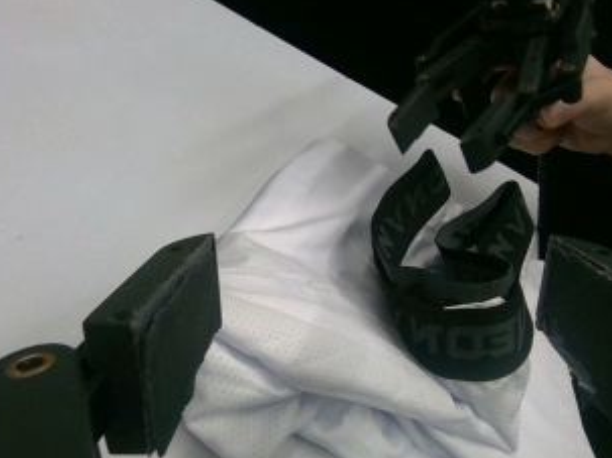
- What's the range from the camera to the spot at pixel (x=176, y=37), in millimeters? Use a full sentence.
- From the lens, the spot at pixel (x=176, y=37) is about 405mm away.
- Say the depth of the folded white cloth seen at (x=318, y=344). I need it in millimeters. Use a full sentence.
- The distance from the camera to the folded white cloth seen at (x=318, y=344) is 166mm.
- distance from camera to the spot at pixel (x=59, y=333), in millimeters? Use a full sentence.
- The spot at pixel (x=59, y=333) has a depth from the camera of 172mm.
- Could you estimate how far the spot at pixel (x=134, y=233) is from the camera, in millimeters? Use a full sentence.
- The range from the camera to the spot at pixel (x=134, y=233) is 220mm.
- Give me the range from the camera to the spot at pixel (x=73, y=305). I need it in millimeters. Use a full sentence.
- The camera sees the spot at pixel (x=73, y=305) at a depth of 182mm.
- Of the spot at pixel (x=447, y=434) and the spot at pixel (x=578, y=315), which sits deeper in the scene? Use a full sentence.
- Of the two, the spot at pixel (x=447, y=434) and the spot at pixel (x=578, y=315), the farther is the spot at pixel (x=447, y=434).
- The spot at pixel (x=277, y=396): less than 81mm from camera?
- no
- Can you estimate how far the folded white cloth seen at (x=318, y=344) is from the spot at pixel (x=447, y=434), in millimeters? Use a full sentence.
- The distance separating the spot at pixel (x=447, y=434) and the folded white cloth seen at (x=318, y=344) is roughly 73mm.
